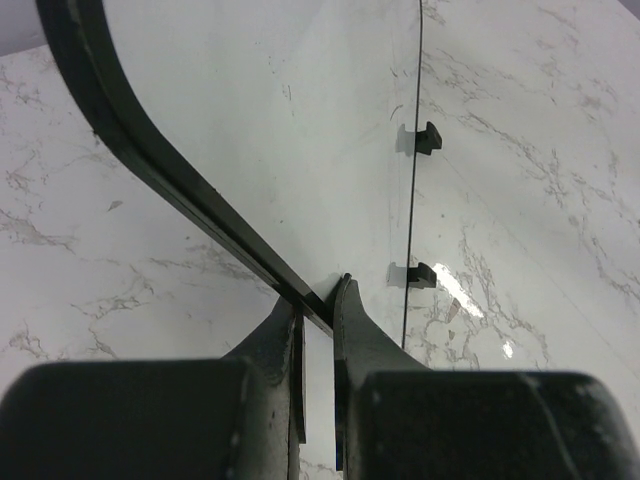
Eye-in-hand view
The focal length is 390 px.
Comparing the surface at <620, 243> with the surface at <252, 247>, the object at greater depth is the surface at <620, 243>.
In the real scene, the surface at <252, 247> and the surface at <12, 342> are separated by 264mm, point to point.
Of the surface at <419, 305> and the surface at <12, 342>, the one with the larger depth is the surface at <419, 305>.
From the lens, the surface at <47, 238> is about 284mm away.
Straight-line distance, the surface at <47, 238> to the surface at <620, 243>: 548mm.
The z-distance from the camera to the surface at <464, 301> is 350mm.
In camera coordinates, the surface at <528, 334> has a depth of 354mm.
